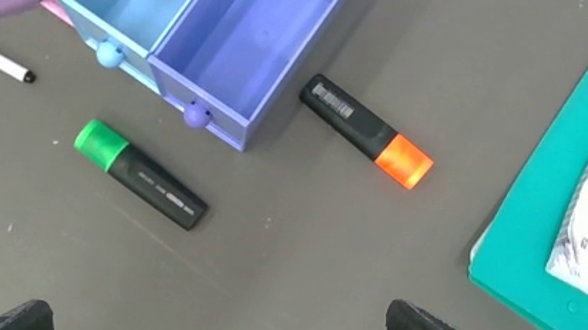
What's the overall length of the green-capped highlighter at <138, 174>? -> around 10.6cm
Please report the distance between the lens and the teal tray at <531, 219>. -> around 39.7cm
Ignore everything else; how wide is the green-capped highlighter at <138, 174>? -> around 2.8cm
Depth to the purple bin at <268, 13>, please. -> around 41.8cm
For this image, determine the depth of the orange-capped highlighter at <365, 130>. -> around 39.7cm
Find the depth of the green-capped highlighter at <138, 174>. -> around 39.9cm
